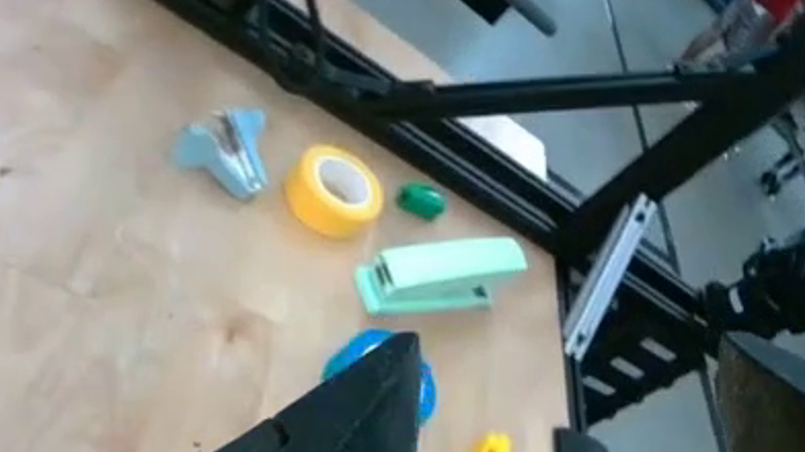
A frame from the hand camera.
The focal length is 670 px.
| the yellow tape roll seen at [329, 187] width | 6 centimeters |
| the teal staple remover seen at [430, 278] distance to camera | 43 centimeters |
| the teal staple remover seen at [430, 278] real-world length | 12 centimeters |
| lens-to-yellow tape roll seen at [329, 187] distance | 44 centimeters |
